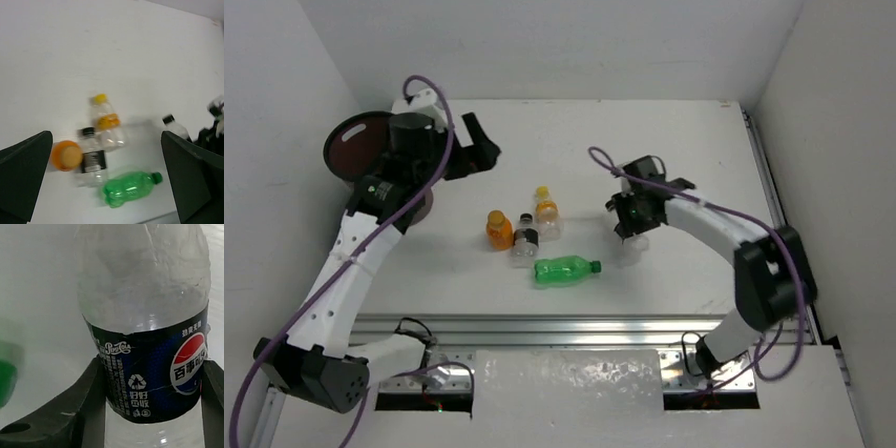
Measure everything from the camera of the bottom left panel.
The Euclidean distance from the surface at (x=140, y=245) to the surface at (x=148, y=331) measures 30mm.
Seen from the camera, the surface at (x=148, y=331) lies at a depth of 114mm.
The direct distance between the surface at (x=112, y=395) and the surface at (x=116, y=295) works out to 44mm.
The distance separating the surface at (x=144, y=358) and the surface at (x=195, y=431) is roughly 57mm.
Ranking the surface at (x=140, y=245) and the surface at (x=195, y=431) by depth, the farther comes out as the surface at (x=195, y=431).
